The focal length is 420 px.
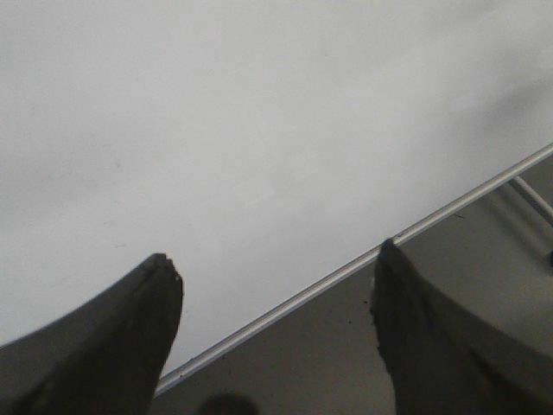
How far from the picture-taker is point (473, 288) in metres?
1.164

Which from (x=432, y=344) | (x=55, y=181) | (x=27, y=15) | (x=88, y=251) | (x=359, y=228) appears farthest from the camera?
(x=359, y=228)

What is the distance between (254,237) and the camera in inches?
16.12

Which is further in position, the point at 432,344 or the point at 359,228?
the point at 359,228

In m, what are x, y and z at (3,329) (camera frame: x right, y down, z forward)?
(-0.218, 0.113, 0.340)

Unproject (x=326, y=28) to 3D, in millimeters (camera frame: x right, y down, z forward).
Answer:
(41, -133, 354)

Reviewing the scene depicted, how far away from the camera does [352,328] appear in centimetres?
112.7

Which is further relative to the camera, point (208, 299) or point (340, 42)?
point (208, 299)

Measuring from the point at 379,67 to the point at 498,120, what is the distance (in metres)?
0.186

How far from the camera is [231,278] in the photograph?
41.7 cm

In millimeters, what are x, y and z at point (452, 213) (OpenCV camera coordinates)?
(209, 30, 509)

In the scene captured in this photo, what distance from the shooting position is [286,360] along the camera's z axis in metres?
1.095

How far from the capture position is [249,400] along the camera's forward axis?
1.052 metres

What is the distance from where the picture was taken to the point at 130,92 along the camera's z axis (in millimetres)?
311

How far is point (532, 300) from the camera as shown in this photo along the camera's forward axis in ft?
3.752

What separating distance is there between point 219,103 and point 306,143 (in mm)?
93

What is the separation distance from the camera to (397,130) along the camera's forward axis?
0.429 m

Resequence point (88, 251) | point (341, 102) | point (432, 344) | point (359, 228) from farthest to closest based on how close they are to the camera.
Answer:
point (359, 228) > point (341, 102) > point (88, 251) > point (432, 344)

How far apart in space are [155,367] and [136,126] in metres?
0.249

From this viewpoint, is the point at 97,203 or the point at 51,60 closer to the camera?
the point at 51,60

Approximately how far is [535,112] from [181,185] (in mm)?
422

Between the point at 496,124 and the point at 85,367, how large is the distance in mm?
511

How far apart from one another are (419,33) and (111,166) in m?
0.294
